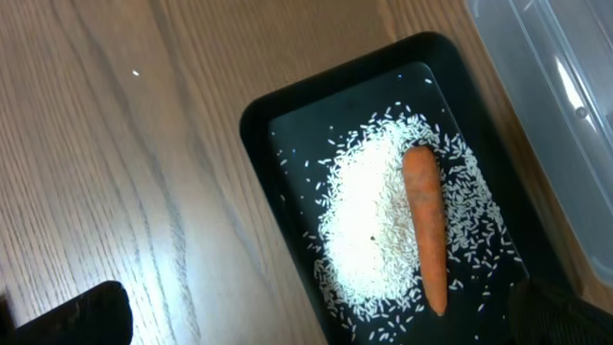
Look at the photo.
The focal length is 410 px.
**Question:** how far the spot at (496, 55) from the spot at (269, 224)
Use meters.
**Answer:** 0.247 m.

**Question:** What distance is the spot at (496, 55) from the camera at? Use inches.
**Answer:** 13.7 in.

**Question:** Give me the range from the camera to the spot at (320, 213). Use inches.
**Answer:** 13.5 in.

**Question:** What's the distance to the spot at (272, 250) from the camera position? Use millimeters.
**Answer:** 342 mm.

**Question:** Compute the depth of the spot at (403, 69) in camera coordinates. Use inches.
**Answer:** 14.1 in.

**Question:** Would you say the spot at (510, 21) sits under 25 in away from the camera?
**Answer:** Yes.

